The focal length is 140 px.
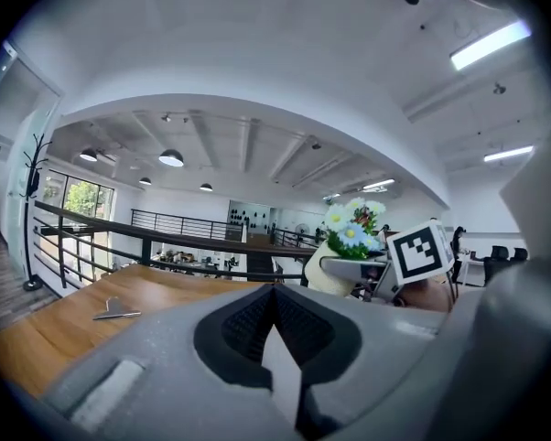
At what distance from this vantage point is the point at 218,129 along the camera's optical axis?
12.045ft

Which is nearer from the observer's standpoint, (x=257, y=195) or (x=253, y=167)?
(x=253, y=167)

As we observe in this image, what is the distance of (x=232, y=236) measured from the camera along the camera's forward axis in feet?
25.23

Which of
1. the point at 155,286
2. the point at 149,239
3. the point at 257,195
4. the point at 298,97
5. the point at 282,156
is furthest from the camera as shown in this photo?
the point at 257,195

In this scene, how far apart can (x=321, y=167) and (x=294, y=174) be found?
63.67 inches

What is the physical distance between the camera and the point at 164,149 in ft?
14.56

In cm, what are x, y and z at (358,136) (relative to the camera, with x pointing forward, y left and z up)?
(130.5, -95.7, 96.5)

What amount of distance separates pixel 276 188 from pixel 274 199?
662 mm

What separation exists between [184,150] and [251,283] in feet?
20.45

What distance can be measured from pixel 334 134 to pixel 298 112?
47.3 cm

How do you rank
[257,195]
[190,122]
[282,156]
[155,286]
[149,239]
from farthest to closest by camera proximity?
[257,195] > [282,156] > [190,122] > [149,239] > [155,286]

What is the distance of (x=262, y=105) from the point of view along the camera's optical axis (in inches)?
41.55

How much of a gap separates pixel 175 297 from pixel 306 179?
21.909 ft

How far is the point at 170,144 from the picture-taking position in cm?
420.1

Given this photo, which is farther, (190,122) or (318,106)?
(190,122)

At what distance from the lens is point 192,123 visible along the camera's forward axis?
297.2 cm

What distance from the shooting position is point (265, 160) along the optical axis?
566.0cm

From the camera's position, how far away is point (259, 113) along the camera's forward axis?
116.5cm

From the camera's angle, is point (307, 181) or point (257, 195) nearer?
point (307, 181)

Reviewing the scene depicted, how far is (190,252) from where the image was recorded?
282.70 inches

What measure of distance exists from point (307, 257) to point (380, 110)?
2.49 m

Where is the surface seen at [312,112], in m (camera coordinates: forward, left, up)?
(1.161, -0.377, 1.104)

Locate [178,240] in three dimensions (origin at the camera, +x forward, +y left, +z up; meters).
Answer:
(0.918, 0.726, -0.152)
